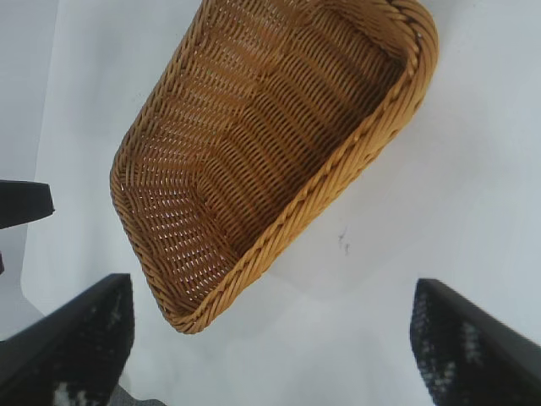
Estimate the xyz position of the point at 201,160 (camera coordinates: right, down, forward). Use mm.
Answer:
(-66, -32, 439)

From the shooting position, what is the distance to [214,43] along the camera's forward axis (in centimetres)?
35.6

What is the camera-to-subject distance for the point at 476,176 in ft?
0.914

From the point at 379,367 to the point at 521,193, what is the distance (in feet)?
0.515

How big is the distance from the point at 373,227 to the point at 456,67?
0.123 meters

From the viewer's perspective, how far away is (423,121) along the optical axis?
309 mm

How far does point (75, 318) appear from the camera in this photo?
0.309ft

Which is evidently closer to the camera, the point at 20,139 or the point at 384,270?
the point at 384,270

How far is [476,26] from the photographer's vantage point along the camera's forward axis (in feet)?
0.943

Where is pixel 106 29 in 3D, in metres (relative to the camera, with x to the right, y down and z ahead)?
(-0.203, -0.205, 0.564)

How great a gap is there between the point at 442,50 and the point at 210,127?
0.208m

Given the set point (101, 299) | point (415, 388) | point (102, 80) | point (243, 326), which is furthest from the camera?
point (102, 80)

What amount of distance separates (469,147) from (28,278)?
0.676 metres

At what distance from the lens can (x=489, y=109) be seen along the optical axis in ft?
0.928

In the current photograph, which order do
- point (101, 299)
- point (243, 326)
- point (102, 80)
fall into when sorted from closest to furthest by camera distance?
1. point (101, 299)
2. point (243, 326)
3. point (102, 80)

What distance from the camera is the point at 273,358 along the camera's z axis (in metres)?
0.389

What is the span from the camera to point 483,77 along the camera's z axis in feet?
0.934

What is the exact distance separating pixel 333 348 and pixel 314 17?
10.37 inches

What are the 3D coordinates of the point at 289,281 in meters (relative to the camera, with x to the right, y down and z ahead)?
(0.019, 0.076, 0.377)

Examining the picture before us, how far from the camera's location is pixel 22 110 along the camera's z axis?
2.145 ft

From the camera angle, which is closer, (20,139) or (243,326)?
(243,326)

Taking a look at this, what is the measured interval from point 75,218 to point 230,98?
33.5 centimetres
